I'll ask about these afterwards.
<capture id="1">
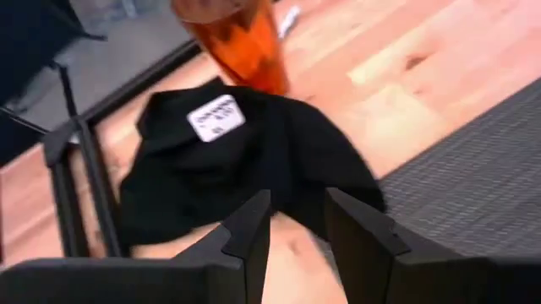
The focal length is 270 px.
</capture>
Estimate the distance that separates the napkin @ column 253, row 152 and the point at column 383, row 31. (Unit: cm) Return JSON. {"value_cm": 24.5}
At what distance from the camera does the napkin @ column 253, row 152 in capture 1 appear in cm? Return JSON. {"value_cm": 28.4}
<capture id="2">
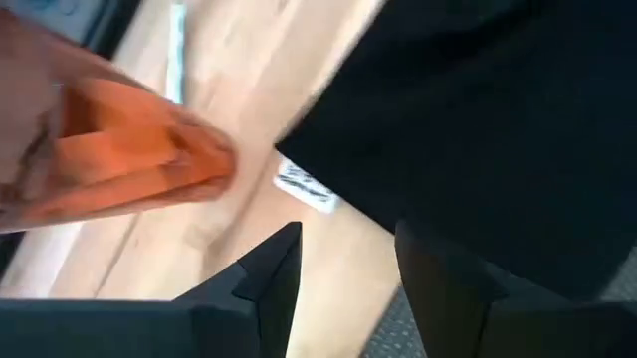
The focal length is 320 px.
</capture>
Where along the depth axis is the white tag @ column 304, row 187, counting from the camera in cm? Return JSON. {"value_cm": 25.3}
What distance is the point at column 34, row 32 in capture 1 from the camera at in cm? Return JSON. {"value_cm": 209.2}
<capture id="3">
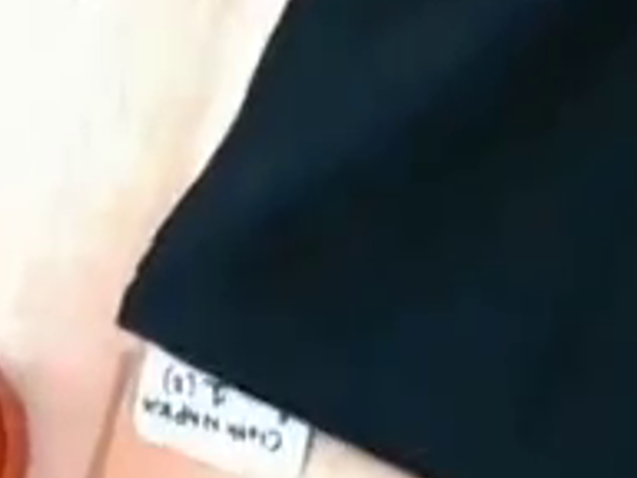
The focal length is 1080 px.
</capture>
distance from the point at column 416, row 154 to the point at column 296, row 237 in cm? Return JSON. {"value_cm": 3.8}
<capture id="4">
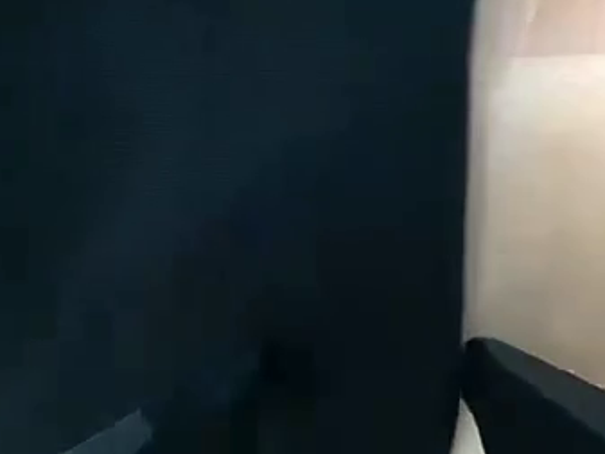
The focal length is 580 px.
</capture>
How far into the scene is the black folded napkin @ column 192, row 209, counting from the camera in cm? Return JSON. {"value_cm": 12.2}
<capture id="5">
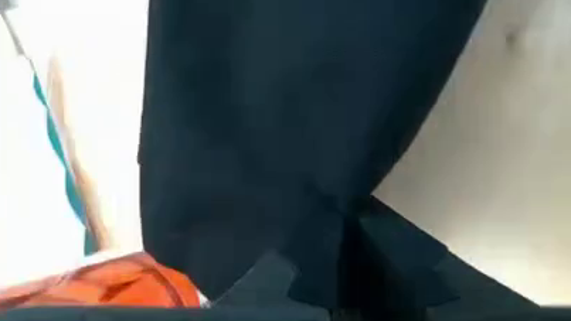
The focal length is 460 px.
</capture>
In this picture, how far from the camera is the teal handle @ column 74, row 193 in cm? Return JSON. {"value_cm": 21.6}
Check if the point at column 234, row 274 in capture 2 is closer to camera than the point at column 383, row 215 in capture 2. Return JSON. {"value": true}
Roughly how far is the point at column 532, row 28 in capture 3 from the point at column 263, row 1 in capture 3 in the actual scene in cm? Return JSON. {"value_cm": 8.0}
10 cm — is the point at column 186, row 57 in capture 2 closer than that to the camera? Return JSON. {"value": false}
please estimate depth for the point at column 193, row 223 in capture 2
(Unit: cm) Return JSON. {"value_cm": 27.2}
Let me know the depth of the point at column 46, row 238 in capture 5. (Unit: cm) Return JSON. {"value_cm": 24.1}
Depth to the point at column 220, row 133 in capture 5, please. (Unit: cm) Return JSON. {"value_cm": 16.6}
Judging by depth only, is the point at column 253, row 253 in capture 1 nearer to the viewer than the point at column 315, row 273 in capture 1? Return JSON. {"value": true}
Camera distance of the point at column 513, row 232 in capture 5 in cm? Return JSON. {"value_cm": 13.1}
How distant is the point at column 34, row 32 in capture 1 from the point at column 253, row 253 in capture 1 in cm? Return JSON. {"value_cm": 290.1}
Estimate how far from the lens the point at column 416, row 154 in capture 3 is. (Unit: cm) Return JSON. {"value_cm": 28.2}
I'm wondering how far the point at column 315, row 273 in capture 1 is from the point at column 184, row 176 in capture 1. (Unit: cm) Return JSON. {"value_cm": 17.5}
